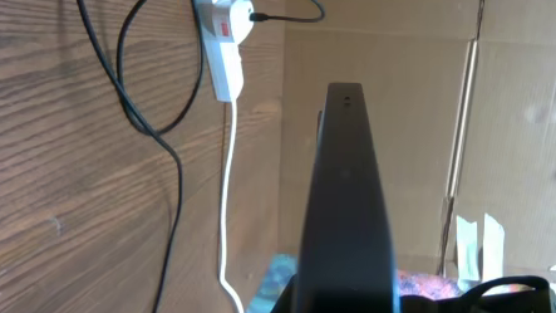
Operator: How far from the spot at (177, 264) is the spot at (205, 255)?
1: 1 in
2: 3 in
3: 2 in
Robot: 2
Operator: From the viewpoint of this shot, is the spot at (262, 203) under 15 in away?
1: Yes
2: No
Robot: 2
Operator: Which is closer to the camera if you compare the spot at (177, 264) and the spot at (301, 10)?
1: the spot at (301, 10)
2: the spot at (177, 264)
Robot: 2
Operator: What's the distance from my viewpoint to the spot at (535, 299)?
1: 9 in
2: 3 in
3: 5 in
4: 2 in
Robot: 1
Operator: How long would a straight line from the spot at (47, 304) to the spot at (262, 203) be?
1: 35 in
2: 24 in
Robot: 2
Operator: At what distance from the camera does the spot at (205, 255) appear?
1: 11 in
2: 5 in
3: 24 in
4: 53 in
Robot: 3
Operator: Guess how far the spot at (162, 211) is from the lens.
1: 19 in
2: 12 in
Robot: 1
